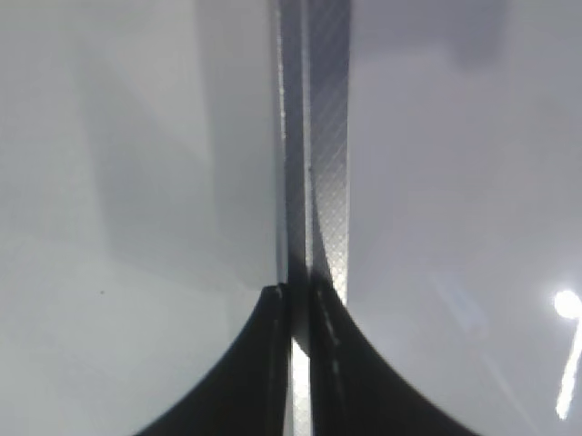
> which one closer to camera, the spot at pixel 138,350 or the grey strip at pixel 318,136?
The grey strip at pixel 318,136, by the look of it.
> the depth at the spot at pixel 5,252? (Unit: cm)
Maybe 12.9 cm.
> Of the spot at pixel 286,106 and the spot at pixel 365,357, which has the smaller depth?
Closer: the spot at pixel 365,357
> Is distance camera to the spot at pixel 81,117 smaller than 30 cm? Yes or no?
yes
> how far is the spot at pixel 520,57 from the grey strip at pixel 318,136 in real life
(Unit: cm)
That's roughly 5.3 cm.
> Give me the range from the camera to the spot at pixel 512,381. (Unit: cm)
Around 15.4 cm.
